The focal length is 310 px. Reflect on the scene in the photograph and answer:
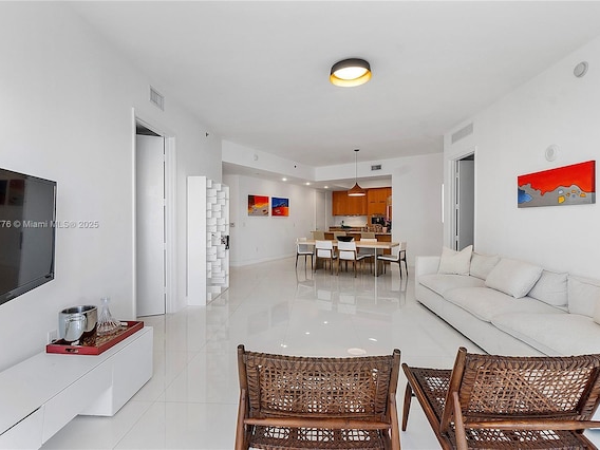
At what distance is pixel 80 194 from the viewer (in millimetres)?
2455

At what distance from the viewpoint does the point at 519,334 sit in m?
2.46

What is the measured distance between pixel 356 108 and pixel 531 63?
204 centimetres

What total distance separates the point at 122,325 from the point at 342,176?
24.5 ft

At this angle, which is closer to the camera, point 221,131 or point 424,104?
point 424,104

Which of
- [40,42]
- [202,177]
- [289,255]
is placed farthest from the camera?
[289,255]

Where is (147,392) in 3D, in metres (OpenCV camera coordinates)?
(-1.10, 1.21, 2.26)

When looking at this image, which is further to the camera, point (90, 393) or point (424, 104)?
point (424, 104)

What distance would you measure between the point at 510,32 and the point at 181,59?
118 inches

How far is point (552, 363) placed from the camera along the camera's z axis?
105 centimetres

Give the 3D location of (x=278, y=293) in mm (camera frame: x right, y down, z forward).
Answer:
(-375, 1178, 5400)

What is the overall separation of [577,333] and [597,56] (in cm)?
240

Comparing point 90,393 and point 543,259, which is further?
point 543,259

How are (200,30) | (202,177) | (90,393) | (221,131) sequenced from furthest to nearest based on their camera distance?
(221,131), (202,177), (200,30), (90,393)

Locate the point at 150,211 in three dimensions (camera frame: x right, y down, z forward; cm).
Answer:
(-201, -18, 421)

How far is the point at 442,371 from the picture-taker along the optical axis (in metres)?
1.75

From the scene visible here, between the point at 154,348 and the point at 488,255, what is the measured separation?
14.1 feet

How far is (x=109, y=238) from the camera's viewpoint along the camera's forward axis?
2814mm

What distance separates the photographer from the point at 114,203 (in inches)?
114

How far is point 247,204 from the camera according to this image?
874 centimetres

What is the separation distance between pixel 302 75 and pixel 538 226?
10.1 ft

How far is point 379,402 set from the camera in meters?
1.10

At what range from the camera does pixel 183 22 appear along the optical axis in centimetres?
251
